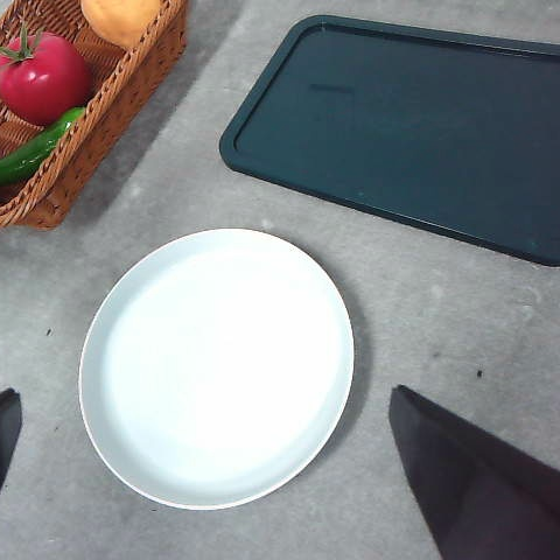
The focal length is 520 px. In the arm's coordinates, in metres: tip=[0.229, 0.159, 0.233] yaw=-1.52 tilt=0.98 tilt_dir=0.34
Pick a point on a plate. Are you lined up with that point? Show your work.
Plate: pixel (217, 363)
Going straight down, the gripper lands at: (347, 519)
Gap right in the picture ≈ -0.069 m
Gap up in the picture ≈ 0.095 m
Picture right, in the arm's axes = (cos(yaw), sin(yaw)) = (cos(-1.52), sin(-1.52)) = (0.051, -0.999)
Picture up, in the arm's axes = (-sin(yaw), cos(yaw)) = (0.999, 0.051)
Move = gap right × picture right + gap up × picture up = -0.069 × (0.051, -0.999) + 0.095 × (0.999, 0.051) = (0.091, 0.074) m
New position = tip + move = (0.229, 0.159) + (0.091, 0.074) = (0.320, 0.233) m
Length of the move = √(0.091² + 0.074²) = 0.117 m
Lined up (within 0.02 m)? 0.117 ≥ 0.02, so no
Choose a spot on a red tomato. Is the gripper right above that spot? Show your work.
Red tomato: pixel (42, 76)
Going straight down, the gripper lands at: (347, 519)
Gap right in the picture ≈ -0.201 m
Gap up in the picture ≈ 0.348 m
Picture right, in the arm's axes = (cos(yaw), sin(yaw)) = (cos(-1.52), sin(-1.52)) = (0.051, -0.999)
Picture up, in the arm's axes = (-sin(yaw), cos(yaw)) = (0.999, 0.051)
Move = gap right × picture right + gap up × picture up = -0.201 × (0.051, -0.999) + 0.348 × (0.999, 0.051) = (0.337, 0.219) m
New position = tip + move = (0.229, 0.159) + (0.337, 0.219) = (0.566, 0.378) m
Length of the move = √(0.337² + 0.219²) = 0.402 m
Lined up (within 0.02 m)? 0.402 ≥ 0.02, so no
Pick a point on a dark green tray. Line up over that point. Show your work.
Dark green tray: pixel (412, 127)
Going straight down, the gripper lands at: (347, 519)
Gap right in the picture ≈ 0.081 m
Gap up in the picture ≈ 0.255 m
Picture right, in the arm's axes = (cos(yaw), sin(yaw)) = (cos(-1.52), sin(-1.52)) = (0.051, -0.999)
Picture up, in the arm's axes = (-sin(yaw), cos(yaw)) = (0.999, 0.051)
Move = gap right × picture right + gap up × picture up = 0.081 × (0.051, -0.999) + 0.255 × (0.999, 0.051) = (0.259, -0.068) m
New position = tip + move = (0.229, 0.159) + (0.259, -0.068) = (0.488, 0.091) m
Length of the move = √(0.259² + (-0.068)²) = 0.268 m
Lined up already (within 0.02 m)? 0.268 ≥ 0.02, so no
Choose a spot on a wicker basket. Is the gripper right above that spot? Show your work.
Wicker basket: pixel (120, 81)
Going straight down, the gripper lands at: (347, 519)
Gap right in the picture ≈ -0.126 m
Gap up in the picture ≈ 0.319 m
Picture right, in the arm's axes = (cos(yaw), sin(yaw)) = (cos(-1.52), sin(-1.52)) = (0.051, -0.999)
Picture up, in the arm's axes = (-sin(yaw), cos(yaw)) = (0.999, 0.051)
Move = gap right × picture right + gap up × picture up = -0.126 × (0.051, -0.999) + 0.319 × (0.999, 0.051) = (0.312, 0.142) m
New position = tip + move = (0.229, 0.159) + (0.312, 0.142) = (0.541, 0.301) m
Length of the move = √(0.312² + 0.142²) = 0.343 m
Lined up (within 0.02 m)? 0.343 ≥ 0.02, so no
